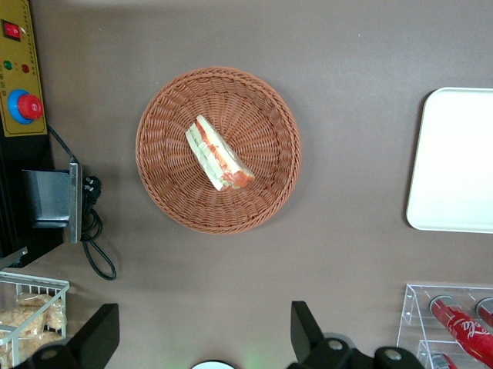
Operator: 0.1 m of clearance, enough for the sandwich? Write 1 for yes and 0 for no.
Robot: 1
Operator: Could you tell me the width of the round reddish-brown wicker basket (meters)? Roughly is fine. Just the number.
Robot: 0.29
Operator: Which of the cream tray and the sandwich is at the greater distance from the camera?
Robot: cream tray
